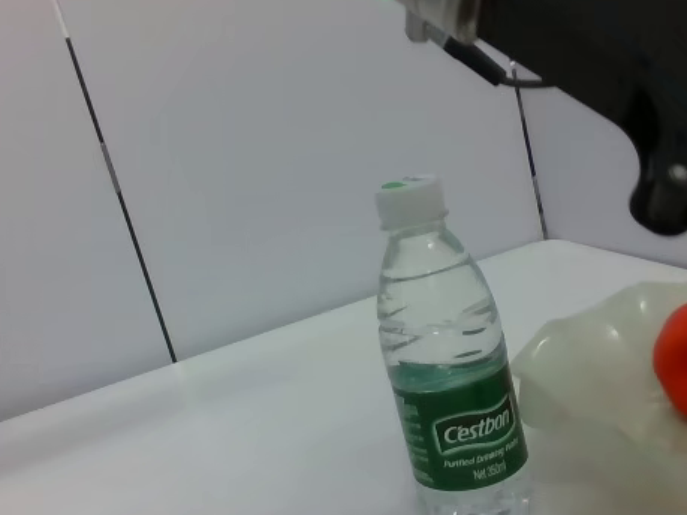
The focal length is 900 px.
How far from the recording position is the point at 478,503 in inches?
17.36

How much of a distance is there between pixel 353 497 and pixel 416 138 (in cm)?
47.0

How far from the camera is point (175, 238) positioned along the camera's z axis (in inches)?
33.91

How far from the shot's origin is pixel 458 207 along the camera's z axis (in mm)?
935

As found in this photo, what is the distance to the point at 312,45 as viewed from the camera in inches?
33.93

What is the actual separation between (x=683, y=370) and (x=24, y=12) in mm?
606

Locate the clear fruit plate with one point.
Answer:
(594, 363)

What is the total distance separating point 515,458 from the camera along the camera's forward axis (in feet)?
1.45

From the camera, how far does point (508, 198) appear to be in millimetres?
948

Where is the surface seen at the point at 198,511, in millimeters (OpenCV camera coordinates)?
(-89, 156, 554)

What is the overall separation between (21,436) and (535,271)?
0.48 m

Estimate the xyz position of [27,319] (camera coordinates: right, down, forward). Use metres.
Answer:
(-0.289, 0.057, 0.832)

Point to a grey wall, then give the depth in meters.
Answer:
(225,125), 0.854 meters

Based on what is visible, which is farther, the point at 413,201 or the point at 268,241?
the point at 268,241

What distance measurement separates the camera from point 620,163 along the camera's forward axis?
0.81 m

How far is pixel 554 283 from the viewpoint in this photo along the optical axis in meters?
0.81

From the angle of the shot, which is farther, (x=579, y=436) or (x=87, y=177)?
(x=87, y=177)

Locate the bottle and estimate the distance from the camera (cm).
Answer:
(451,363), 42.5 cm

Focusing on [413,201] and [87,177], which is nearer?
[413,201]

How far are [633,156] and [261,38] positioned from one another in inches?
13.80
